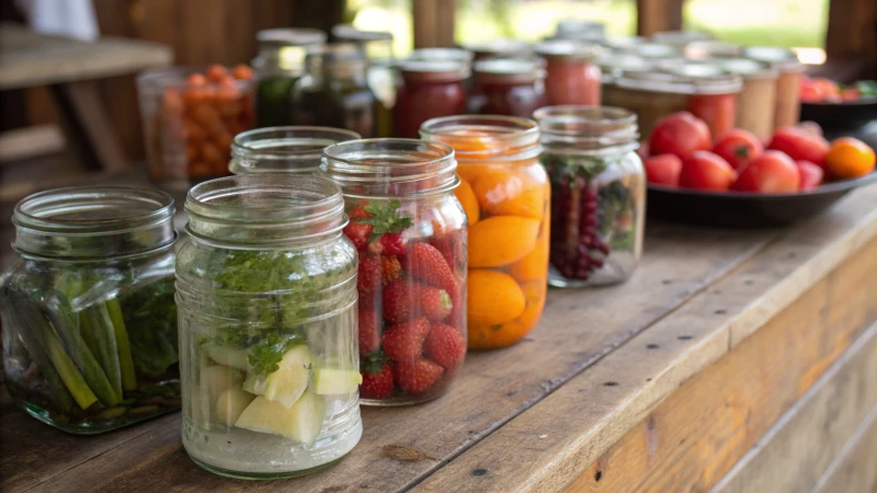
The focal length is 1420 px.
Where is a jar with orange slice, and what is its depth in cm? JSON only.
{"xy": [501, 222], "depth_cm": 88.1}
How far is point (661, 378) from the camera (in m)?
0.875
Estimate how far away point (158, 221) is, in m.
0.810
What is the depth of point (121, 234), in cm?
79.5
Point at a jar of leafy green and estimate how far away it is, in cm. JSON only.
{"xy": [269, 328], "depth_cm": 73.3}
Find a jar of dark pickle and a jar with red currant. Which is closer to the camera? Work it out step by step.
Jar of dark pickle: pixel (593, 193), depth ≈ 99.6 cm
Jar with red currant: pixel (406, 264), depth ≈ 80.1 cm
Compare the depths: 80.1 < 99.6
Answer: jar with red currant
